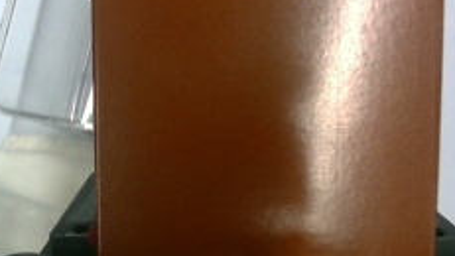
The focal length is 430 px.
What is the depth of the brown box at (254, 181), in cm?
7.0
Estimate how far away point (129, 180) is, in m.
0.069
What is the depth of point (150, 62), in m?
0.068
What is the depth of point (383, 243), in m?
0.070
